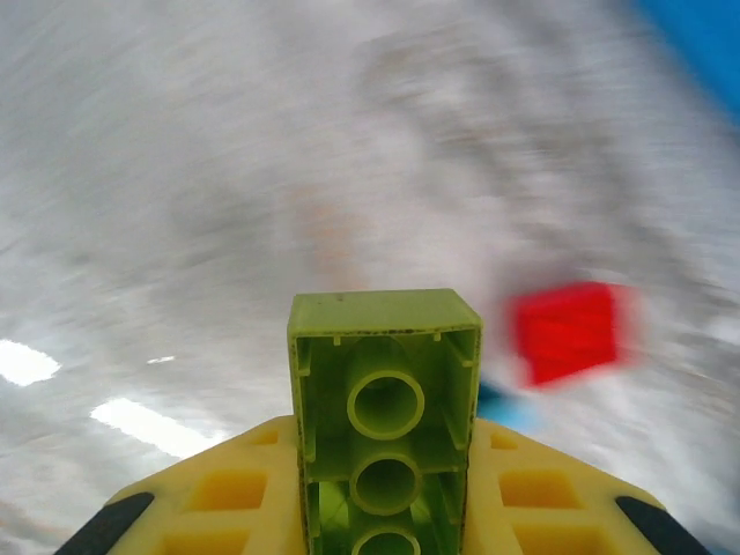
From the lime green brick located at (x=384, y=393), how far is the spot at (x=364, y=35) (meters)? Around 0.134 meters.
So how far away from us is the lime green brick located at (x=384, y=393) in this picture (meters)? Around 0.072 meters.
What is the depth value of the spot at (x=14, y=220) (meters)? Around 0.133 meters.
the depth at the spot at (x=364, y=35) (meters)? Around 0.157 meters.
